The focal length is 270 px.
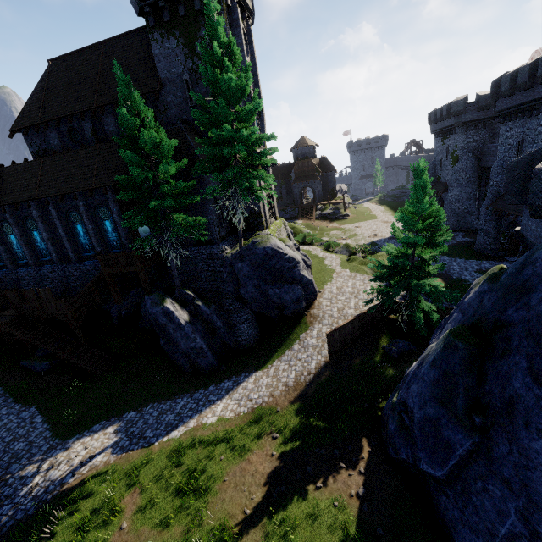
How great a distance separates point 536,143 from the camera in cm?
2275

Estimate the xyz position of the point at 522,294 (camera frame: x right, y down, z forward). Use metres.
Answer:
(8.59, 0.80, 9.27)

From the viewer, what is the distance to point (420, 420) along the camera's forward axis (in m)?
10.6

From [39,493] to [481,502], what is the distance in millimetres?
18989

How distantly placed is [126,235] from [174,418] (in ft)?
48.0

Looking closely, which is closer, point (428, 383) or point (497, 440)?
point (497, 440)

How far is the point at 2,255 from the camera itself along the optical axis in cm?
2591

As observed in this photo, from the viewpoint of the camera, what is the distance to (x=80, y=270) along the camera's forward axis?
24.3 m

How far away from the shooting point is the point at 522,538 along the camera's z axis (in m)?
7.56

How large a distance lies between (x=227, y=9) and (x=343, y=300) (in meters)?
22.4

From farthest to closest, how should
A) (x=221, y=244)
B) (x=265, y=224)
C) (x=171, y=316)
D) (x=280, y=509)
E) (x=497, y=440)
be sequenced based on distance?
(x=265, y=224), (x=221, y=244), (x=171, y=316), (x=280, y=509), (x=497, y=440)

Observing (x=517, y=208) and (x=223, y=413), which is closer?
(x=223, y=413)

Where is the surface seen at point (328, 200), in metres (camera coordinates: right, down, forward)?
(11.77, -14.56, 55.78)

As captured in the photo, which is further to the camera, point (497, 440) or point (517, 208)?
point (517, 208)

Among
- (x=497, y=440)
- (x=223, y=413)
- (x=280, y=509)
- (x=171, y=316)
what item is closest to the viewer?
(x=497, y=440)

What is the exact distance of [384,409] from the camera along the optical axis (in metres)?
13.8

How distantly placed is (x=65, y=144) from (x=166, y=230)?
1525cm

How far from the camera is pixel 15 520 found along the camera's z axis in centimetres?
1233

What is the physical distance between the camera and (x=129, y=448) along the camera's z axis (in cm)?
1489

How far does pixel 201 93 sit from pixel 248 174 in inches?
389

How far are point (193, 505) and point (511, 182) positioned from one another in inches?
782

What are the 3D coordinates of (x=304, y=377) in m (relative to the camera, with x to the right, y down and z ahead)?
(2.07, 6.58, 16.78)

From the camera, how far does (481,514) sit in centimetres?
844
